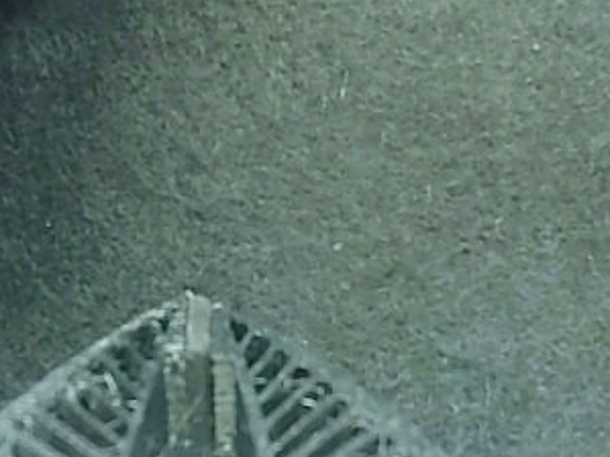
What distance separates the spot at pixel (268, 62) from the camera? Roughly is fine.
~14 centimetres
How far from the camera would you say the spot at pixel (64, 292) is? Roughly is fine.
~14 centimetres
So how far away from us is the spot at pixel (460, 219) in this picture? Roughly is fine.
~14 centimetres
